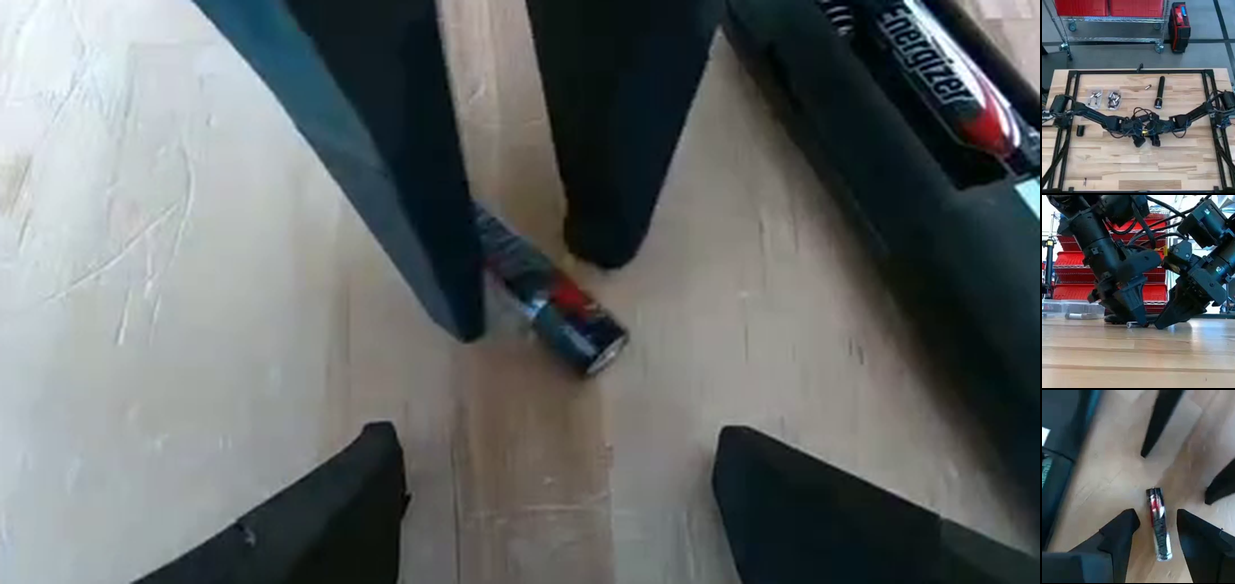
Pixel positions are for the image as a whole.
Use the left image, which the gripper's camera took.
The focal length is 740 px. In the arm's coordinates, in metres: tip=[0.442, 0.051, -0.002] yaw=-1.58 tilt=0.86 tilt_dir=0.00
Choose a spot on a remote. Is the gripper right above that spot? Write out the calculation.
Remote: pixel (1006, 198)
Spot straight below the gripper: (570, 471)
Error right in the picture ≈ 0.066 m
Error up in the picture ≈ 0.036 m
Picture right, in the arm's axes = (cos(yaw), sin(yaw)) = (cos(-1.58), sin(-1.58)) = (-0.009, -1.000)
Picture up, in the arm's axes = (-sin(yaw), cos(yaw)) = (1.000, -0.009)
Move = error right × picture right + error up × picture up = 0.066 × (-0.009, -1.000) + 0.036 × (1.000, -0.009) = (0.035, -0.066) m
New position = tip + move = (0.442, 0.051) + (0.035, -0.066) = (0.477, -0.015) m
Length of the move = √(0.035² + (-0.066)²) = 0.075 m
Lined up (within 0.02 m)? 0.075 ≥ 0.02, so no
